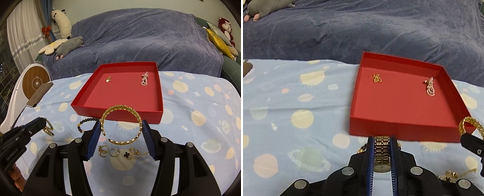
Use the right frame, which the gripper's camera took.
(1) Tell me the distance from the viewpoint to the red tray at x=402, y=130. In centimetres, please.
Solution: 24.5 cm
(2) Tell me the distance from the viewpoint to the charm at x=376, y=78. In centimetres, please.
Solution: 40.0 cm
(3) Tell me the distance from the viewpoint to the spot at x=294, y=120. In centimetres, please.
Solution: 27.1 cm
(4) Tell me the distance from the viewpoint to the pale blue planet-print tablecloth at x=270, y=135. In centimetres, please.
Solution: 23.9 cm
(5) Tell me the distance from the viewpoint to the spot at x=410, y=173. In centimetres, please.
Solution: 6.9 cm
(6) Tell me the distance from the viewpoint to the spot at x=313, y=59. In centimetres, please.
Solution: 85.2 cm
